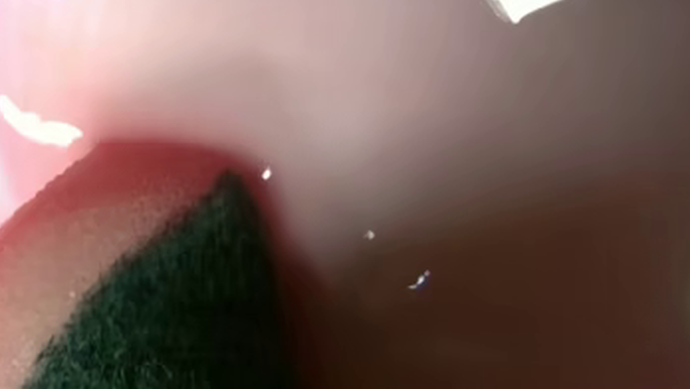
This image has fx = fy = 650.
How far away does the plate @ (457, 155) sit from the point where this was shot? Tell me briefly.

Estimated at 6.9 cm.

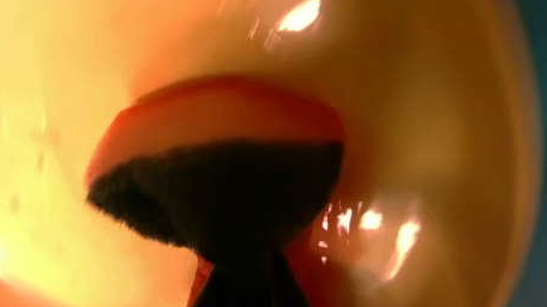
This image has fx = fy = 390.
How far away does the sponge @ (218, 155) sit from the point where this was shot? Tell me briefly.

Estimated at 8.6 cm.

